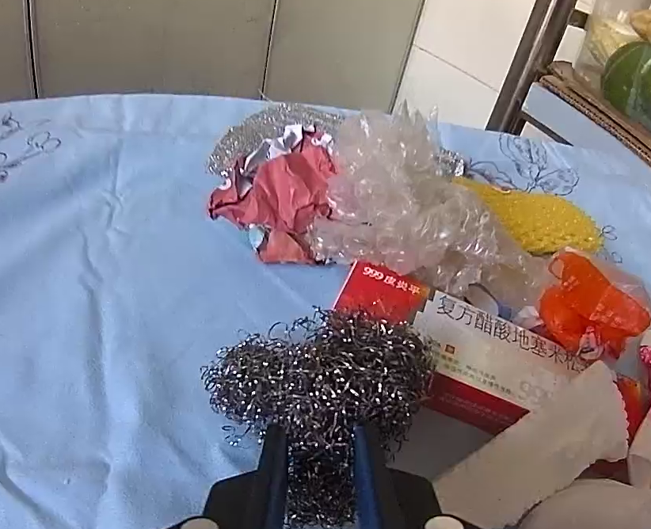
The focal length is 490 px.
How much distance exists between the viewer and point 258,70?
805mm

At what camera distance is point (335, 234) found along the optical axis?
7.10 inches

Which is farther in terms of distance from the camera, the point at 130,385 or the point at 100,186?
the point at 100,186

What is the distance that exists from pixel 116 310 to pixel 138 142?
0.113m

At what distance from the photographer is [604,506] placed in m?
0.112

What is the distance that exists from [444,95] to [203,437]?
0.996 meters

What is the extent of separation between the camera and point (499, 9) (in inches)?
32.10

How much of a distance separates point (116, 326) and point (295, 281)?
7.7 centimetres

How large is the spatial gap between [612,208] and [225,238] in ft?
0.889

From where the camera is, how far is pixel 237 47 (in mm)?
744

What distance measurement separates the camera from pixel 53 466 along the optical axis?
129 mm

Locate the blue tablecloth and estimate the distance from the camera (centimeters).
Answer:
[34, 334], 16.2 centimeters

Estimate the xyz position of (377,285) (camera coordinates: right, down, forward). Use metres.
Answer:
(0.020, 0.008, 0.183)

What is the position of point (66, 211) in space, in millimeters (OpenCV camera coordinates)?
(-123, -28, 209)

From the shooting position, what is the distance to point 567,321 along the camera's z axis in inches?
6.93

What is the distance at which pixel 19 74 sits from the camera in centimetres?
52.6

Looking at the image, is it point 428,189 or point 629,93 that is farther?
point 629,93

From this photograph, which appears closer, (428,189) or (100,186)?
(428,189)
